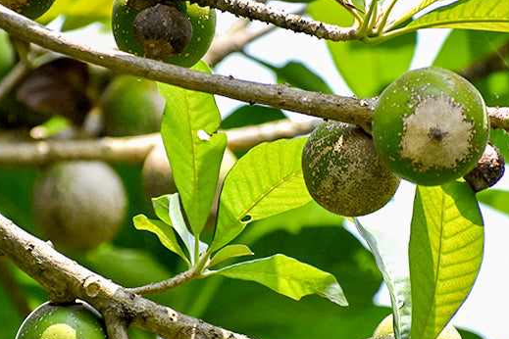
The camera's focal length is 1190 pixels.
> How far away from the viewer does the green leaf at (442,257) sit?
Around 757 millimeters
> What depth would a depth sensor at the camera report for the unripe fruit at (431,125)?
Around 653 millimeters
> camera to the surface at (36,251) distance pls
Around 788 millimeters
> In this picture, how far from the camera is the surface at (68,294)?
Around 785 millimeters
> Work out how far the surface at (372,180) is from the camera's viewpoint.
Around 723 millimeters
> Calculate the distance from the unripe fruit at (431,125) to the green leaf at (442,257).
Around 132 millimeters
> How far apart, point to point, are the surface at (68,294) and the surface at (372,180)?
Around 217 millimeters
